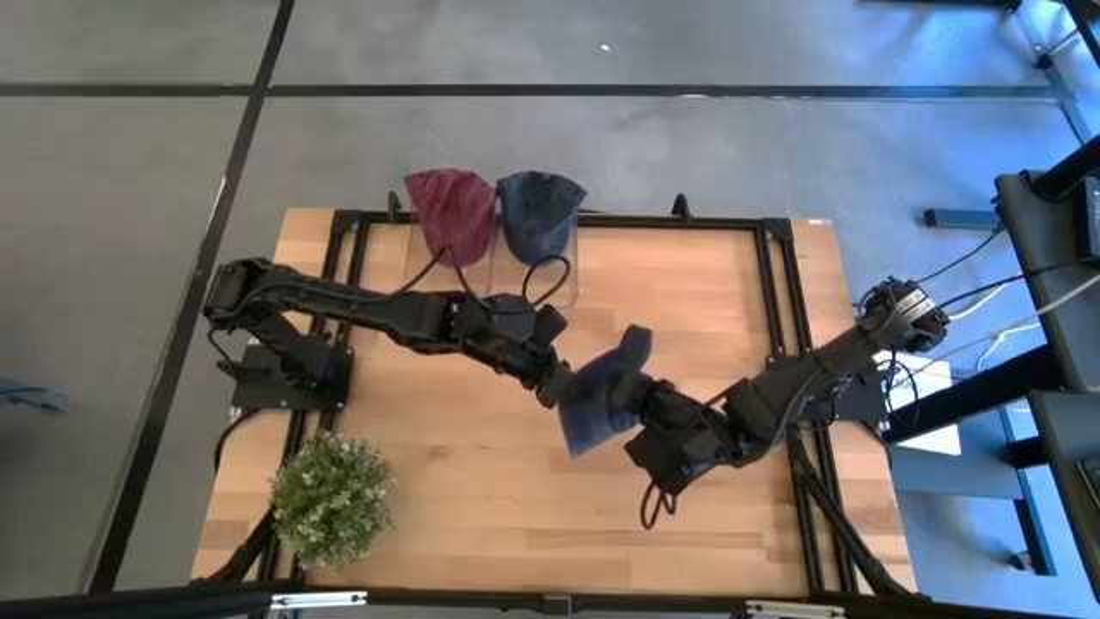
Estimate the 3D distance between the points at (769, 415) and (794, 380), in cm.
5.3
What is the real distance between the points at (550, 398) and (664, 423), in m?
0.155
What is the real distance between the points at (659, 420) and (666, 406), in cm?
2.1
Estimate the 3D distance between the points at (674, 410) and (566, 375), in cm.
14.9
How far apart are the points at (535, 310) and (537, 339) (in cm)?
6.8
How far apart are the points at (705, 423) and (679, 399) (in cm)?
7.7
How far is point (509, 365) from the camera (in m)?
0.737
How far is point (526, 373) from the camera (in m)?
0.746
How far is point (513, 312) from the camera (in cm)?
66.5
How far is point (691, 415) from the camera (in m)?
0.691
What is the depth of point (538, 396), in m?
0.689
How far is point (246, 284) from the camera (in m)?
0.691
